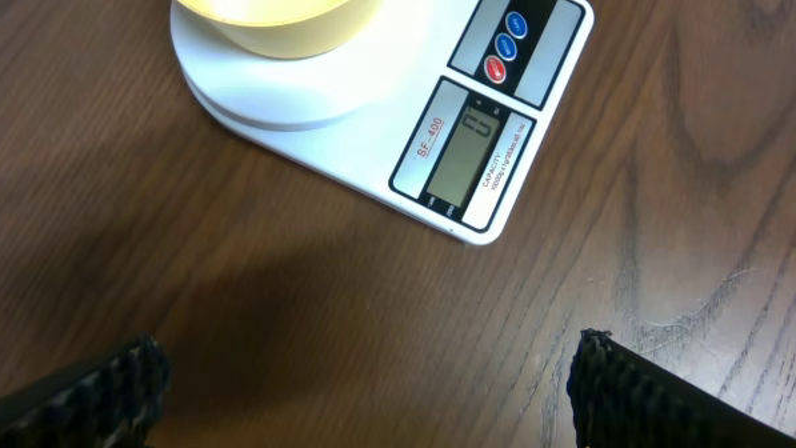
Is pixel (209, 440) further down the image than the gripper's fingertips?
yes

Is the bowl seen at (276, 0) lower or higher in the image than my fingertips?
higher

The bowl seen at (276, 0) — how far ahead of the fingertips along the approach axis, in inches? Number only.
6.9

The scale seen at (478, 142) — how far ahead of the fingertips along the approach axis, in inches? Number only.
5.7

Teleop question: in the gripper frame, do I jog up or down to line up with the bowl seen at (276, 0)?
up

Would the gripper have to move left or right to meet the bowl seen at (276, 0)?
left

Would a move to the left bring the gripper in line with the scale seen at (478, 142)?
no

